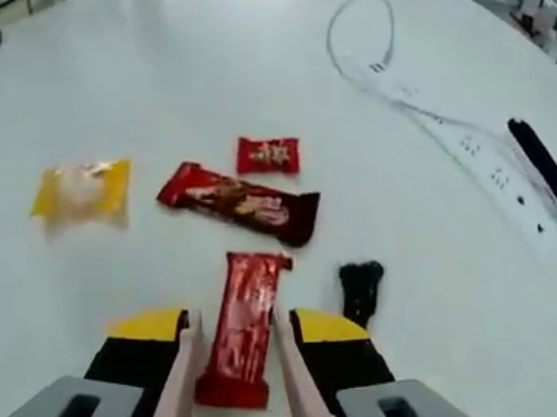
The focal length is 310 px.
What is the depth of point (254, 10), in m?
0.38
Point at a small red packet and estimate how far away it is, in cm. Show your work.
Position in the image: (269, 155)
Edges: (238, 156), (298, 156)
Apparent size = 298 − 238 = 60 px
Real size ≈ 4.1 cm
Depth = focal length × real size / apparent size = 310 × 4.1 / 60 = 21.2 cm
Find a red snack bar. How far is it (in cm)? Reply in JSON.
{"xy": [232, 382], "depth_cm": 12.2}
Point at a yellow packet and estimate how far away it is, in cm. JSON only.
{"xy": [83, 193], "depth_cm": 18.4}
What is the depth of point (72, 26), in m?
0.38
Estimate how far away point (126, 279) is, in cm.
16.4
